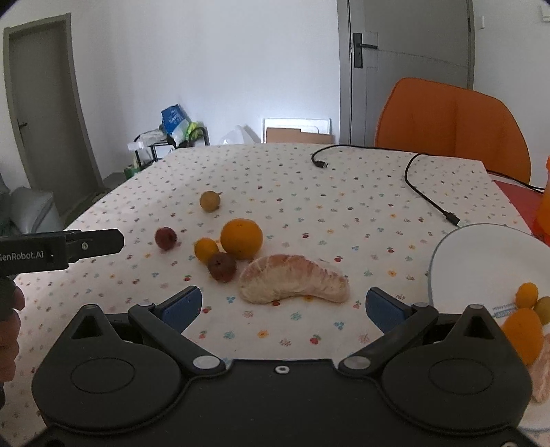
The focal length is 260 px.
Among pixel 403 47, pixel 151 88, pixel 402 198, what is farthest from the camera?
pixel 151 88

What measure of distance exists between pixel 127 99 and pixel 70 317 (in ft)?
7.590

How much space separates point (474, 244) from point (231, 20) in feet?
5.996

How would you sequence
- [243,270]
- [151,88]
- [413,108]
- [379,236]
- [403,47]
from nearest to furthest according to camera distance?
[243,270] < [379,236] < [413,108] < [403,47] < [151,88]

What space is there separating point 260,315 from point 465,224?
25.7 cm

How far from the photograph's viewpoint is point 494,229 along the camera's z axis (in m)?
0.188

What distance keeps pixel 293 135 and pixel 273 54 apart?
1.867 ft

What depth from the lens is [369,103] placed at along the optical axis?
137.9 cm

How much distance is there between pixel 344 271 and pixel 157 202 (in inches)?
11.03

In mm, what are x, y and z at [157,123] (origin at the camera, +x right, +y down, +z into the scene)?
(-1046, -872, 1839)

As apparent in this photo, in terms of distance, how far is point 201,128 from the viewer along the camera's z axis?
5.639 ft

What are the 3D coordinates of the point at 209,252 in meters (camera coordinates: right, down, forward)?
(-0.067, 0.022, 0.225)

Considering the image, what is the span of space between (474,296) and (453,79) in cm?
160.7

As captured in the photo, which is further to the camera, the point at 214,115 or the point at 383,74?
the point at 214,115

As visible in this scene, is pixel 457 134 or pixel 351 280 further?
pixel 457 134

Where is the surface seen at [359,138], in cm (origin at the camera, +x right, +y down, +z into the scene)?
(49.1, -57.2, 152.2)

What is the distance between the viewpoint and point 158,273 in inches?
8.88

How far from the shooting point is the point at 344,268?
218 millimetres

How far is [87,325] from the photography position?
0.210 ft

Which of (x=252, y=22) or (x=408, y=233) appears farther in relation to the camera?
(x=252, y=22)

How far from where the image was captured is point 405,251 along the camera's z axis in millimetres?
229

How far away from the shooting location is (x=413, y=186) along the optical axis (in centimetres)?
31.6

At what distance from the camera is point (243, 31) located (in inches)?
51.28
